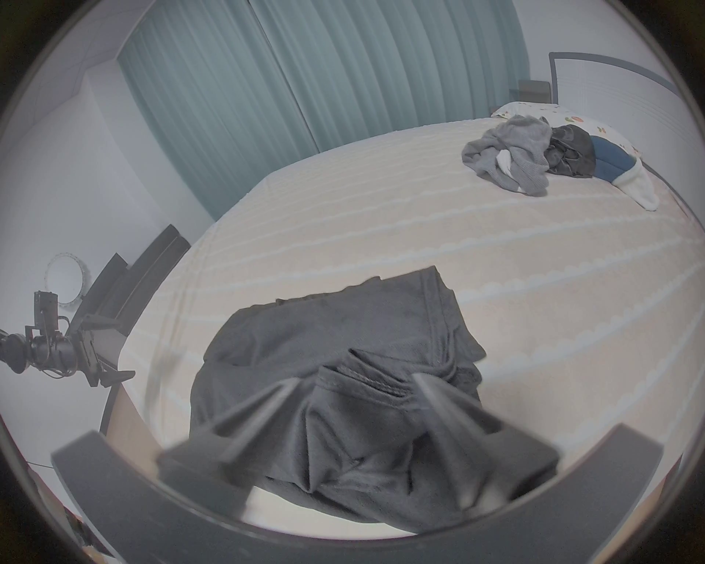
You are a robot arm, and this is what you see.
Input: Which is more close to camera, the point at (394, 384) or the point at (515, 261)?
Output: point at (394, 384)
Input: How far away from the viewer does the point at (236, 133) sit in mm?
Output: 1216
Input: How far back from the lens is the point at (245, 376) in mm?
Output: 155
Input: Tell me if the point at (187, 365) is farther away than the point at (188, 223). True or false?
Output: False
